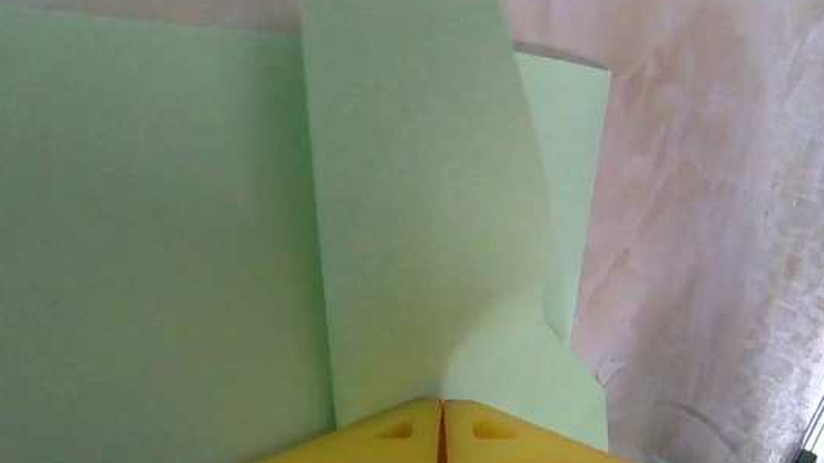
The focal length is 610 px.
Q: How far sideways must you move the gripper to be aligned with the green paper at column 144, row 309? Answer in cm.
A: 2.9 cm to the left
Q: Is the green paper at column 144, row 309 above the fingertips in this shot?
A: yes
